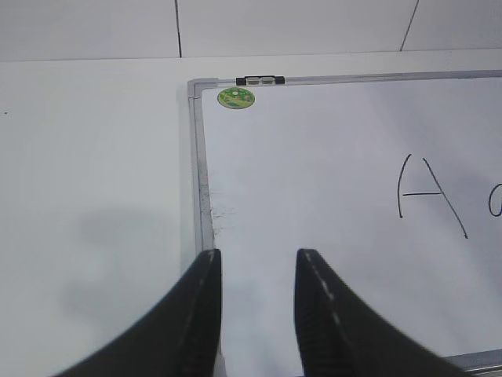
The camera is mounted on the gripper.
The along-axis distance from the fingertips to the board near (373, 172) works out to 14 inches.
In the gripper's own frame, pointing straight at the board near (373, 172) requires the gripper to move down.
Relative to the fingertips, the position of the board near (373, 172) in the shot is higher.
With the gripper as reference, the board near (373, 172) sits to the right.
